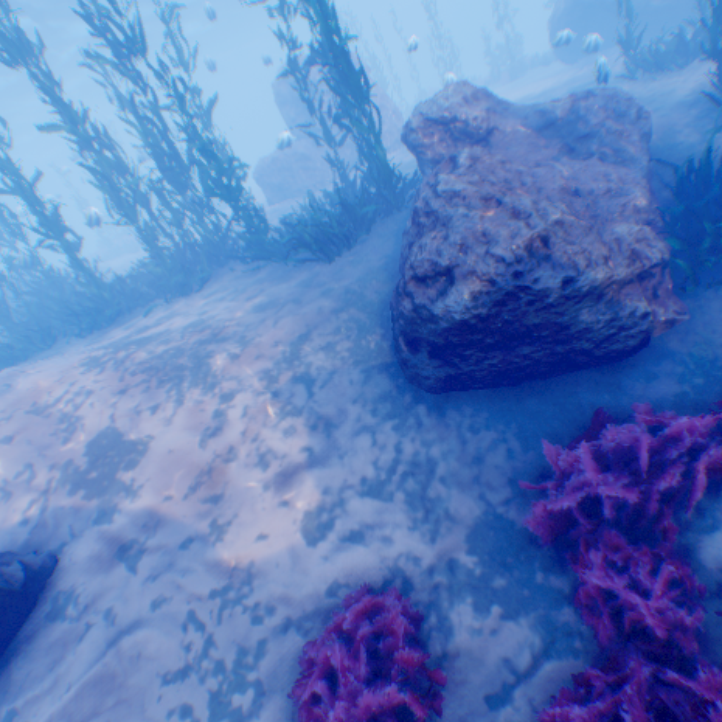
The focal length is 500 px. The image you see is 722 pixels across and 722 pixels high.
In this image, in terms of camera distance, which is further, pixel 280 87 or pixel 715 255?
pixel 280 87

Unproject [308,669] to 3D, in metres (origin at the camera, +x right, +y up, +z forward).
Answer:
(-0.49, -2.91, 4.52)

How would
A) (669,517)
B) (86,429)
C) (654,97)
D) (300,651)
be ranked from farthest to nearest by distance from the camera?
1. (654,97)
2. (86,429)
3. (300,651)
4. (669,517)

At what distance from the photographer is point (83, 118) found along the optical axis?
11.7m

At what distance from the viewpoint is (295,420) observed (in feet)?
22.3

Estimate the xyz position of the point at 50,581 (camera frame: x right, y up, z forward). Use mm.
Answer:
(-3703, -2664, 6041)

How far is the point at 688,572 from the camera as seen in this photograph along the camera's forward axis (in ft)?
13.2

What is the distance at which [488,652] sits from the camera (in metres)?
4.41

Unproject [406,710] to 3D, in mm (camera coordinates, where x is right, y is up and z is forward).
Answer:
(410, -3140, 4239)

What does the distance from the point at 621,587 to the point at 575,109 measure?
7919mm

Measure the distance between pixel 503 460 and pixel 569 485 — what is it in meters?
1.06

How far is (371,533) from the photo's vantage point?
5543mm

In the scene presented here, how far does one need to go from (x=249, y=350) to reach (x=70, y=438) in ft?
9.50

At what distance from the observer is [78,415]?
7.90 metres

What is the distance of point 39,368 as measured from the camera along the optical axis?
9.11 meters

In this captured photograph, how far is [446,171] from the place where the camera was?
784cm

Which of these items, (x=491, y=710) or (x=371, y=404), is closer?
(x=491, y=710)

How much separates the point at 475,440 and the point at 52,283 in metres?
15.5

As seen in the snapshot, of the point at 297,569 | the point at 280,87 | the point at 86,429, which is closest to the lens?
the point at 297,569

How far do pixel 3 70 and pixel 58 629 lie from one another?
41947 mm

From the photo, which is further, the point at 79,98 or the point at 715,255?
the point at 79,98

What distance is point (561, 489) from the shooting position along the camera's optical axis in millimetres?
4849

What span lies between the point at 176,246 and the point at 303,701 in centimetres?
1221
